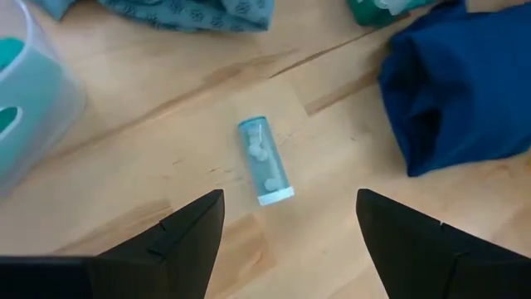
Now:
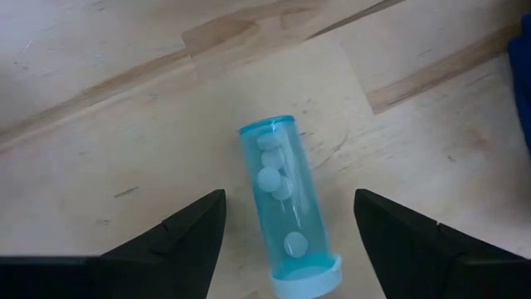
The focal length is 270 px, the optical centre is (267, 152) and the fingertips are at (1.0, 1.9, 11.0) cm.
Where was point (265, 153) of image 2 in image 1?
[251, 136]
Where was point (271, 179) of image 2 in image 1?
[255, 150]
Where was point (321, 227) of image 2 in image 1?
[284, 174]
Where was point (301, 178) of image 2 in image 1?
[271, 149]
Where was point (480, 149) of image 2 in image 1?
[369, 133]
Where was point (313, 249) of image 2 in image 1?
[279, 185]
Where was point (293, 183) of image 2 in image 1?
[267, 152]
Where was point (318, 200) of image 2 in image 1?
[281, 160]
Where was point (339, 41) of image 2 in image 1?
[288, 78]
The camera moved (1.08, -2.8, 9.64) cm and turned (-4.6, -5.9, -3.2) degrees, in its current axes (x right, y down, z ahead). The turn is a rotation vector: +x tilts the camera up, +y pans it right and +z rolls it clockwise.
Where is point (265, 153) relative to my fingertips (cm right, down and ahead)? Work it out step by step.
In image 1: (251, 136)
Lens distortion: small
Corrected for the turn = (251, 136) rotated by (4.6, 5.9, 3.2) degrees = (280, 114)
Shift in y = 114 - 153 = -39 px
Pixels from centre = 114 - 152 = -38 px
Depth = (focal length × move down - pixels from centre × move ahead) / shift = (270 × (-2.8) - (-38) × 9.64) / (-39) = (-756 - (-366.32)) / (-39) = -389.68 / (-39) = 10.0 cm
Right of the camera = (x - centre x) × depth / focal length = (265 - 267) × 10.0 / 270 = -0.1 cm
Down from the camera = (y - centre y) × depth / focal length = (153 - 152) × 10.0 / 270 = 0.0 cm
Offset = (right, down, depth) - fingertips = (-0.1, 0.0, 10.0) - (1.0, 1.9, 11.0) = (-1.1, -1.9, -1.0) cm
Between the fingers? no
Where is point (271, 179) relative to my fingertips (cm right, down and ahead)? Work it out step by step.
In image 1: (255, 150)
Lens distortion: small
Corrected for the turn = (255, 150) rotated by (4.6, 5.9, 3.2) degrees = (284, 128)
Shift in y = 128 - 179 = -51 px
Pixels from centre = 128 - 152 = -24 px
Depth = (focal length × move down - pixels from centre × move ahead) / shift = (270 × (-2.8) - (-24) × 9.64) / (-51) = (-756 - (-231.36)) / (-51) = -524.64 / (-51) = 10.3 cm
Right of the camera = (x - centre x) × depth / focal length = (271 - 267) × 10.3 / 270 = 0.2 cm
Down from the camera = (y - centre y) × depth / focal length = (179 - 152) × 10.3 / 270 = 1.0 cm
Offset = (right, down, depth) - fingertips = (0.2, 1.0, 10.3) - (1.0, 1.9, 11.0) = (-0.8, -0.9, -0.7) cm
Between the fingers? maybe
